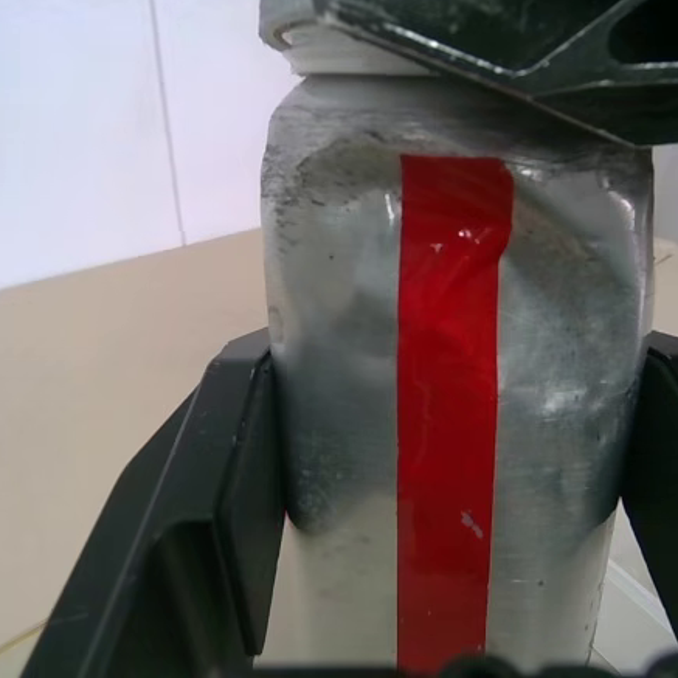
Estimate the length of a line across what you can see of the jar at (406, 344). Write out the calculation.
Physical size ≈ 4.6 cm
Endpoints: (271, 342), (642, 350)
Size in pixels = sqrt((642 - 271)^2 + (350 - 342)^2) = 371 px
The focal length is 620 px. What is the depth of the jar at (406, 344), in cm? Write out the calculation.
Depth = focal length * physical size / size in pixels = 620 * 4.6 / 371 = 7.7 cm
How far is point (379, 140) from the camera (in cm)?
6.4
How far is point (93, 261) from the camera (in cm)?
56.5
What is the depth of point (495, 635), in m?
0.081
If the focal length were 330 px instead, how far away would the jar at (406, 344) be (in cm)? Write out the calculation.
Depth = focal length * physical size / size in pixels = 330 * 4.6 / 371 = 4.1 cm
